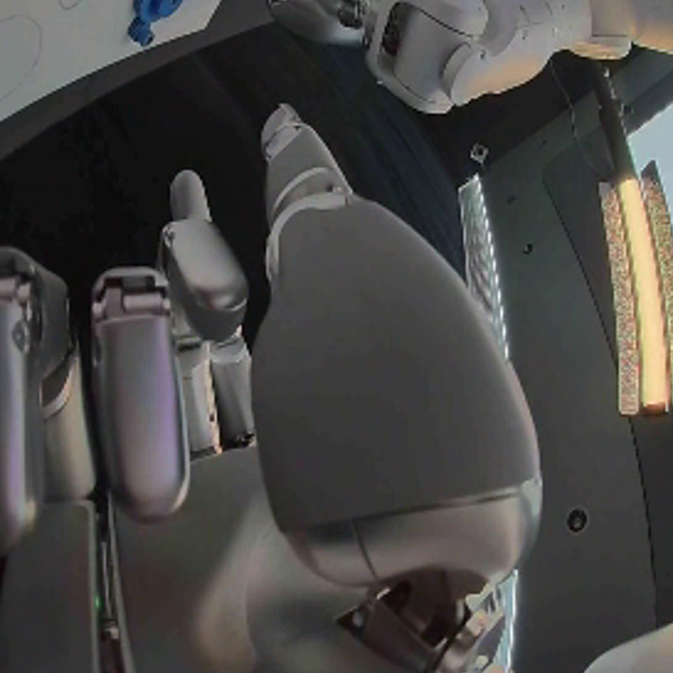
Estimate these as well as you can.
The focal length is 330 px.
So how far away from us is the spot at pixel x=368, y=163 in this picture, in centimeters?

Close to 154.8 cm.

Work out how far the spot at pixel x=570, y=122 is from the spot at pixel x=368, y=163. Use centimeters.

It's about 192.3 cm.

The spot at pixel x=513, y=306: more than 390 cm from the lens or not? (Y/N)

N

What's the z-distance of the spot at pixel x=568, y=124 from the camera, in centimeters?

Depth: 210.1 cm.

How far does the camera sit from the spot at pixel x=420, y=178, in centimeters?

It's about 206.8 cm away.

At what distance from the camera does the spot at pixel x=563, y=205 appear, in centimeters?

It's roughly 178.8 cm from the lens.

